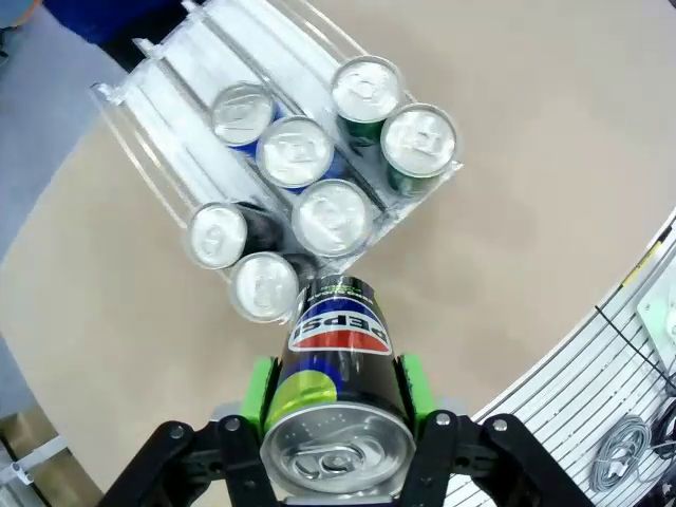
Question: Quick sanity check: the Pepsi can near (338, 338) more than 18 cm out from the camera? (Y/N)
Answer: N

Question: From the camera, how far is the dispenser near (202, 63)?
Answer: about 40.1 cm

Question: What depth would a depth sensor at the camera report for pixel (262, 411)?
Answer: about 11.4 cm

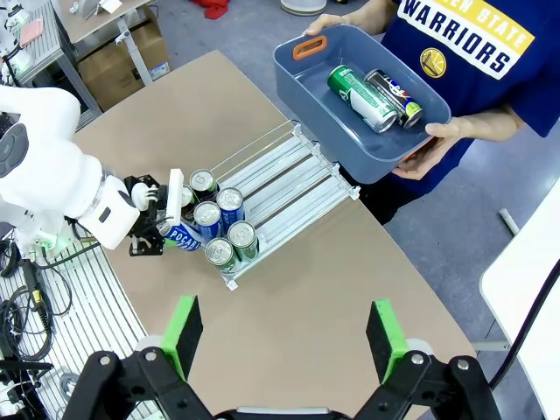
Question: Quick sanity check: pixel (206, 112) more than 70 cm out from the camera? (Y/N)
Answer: Y

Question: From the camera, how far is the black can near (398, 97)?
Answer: about 48.5 cm

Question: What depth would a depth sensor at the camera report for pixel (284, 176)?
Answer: about 77.2 cm

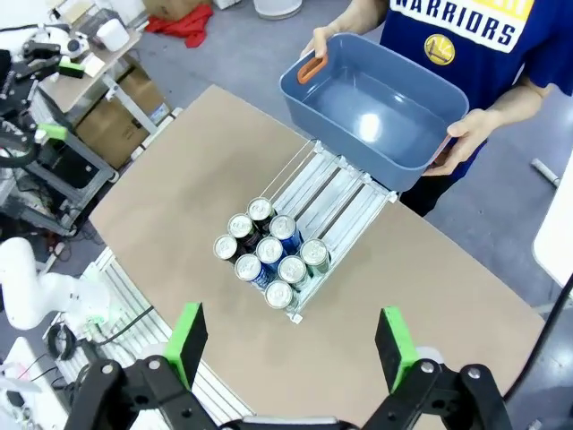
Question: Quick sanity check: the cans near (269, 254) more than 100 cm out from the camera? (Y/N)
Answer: N

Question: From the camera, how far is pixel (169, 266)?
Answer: about 79.2 cm

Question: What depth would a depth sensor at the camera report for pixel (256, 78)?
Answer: about 204.6 cm

